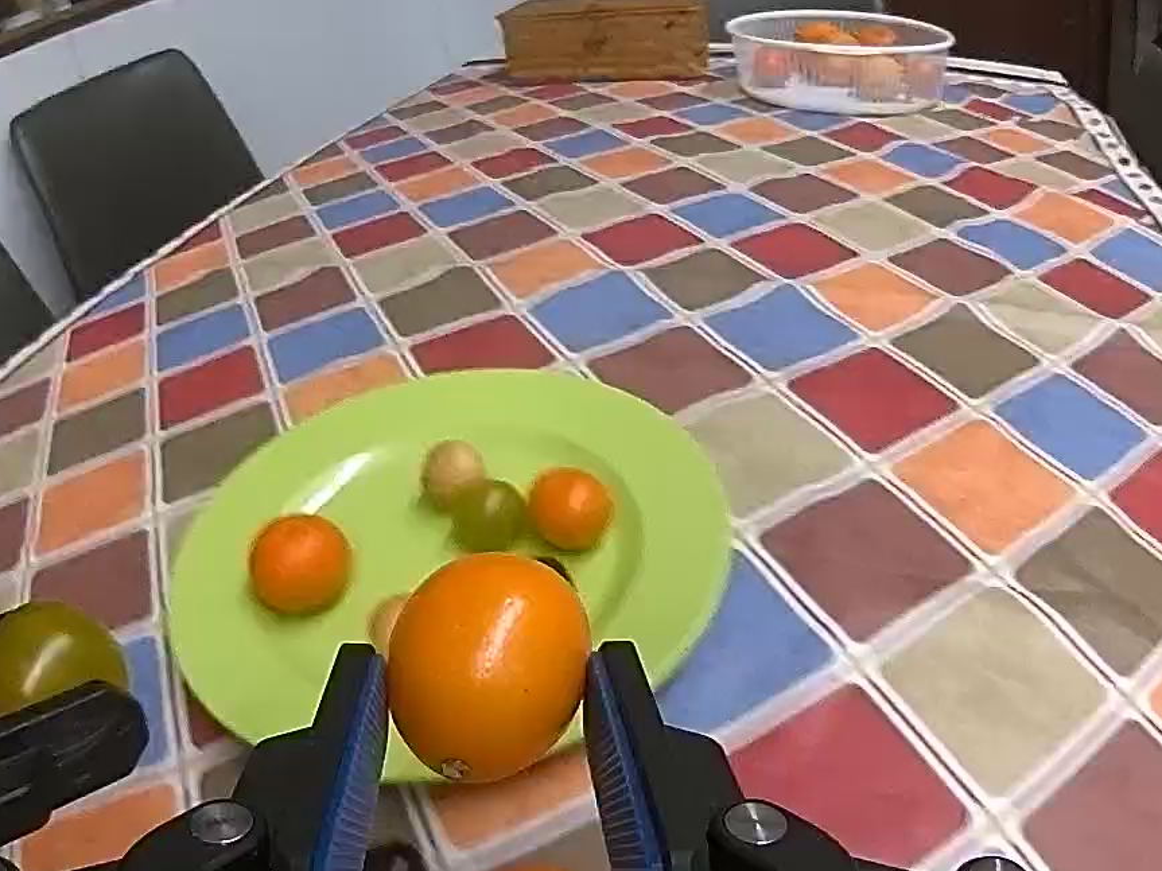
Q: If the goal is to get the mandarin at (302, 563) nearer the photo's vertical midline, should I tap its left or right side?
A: left
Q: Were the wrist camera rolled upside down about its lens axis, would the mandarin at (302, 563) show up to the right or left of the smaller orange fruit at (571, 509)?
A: right
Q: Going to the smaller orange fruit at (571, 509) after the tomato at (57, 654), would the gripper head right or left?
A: right
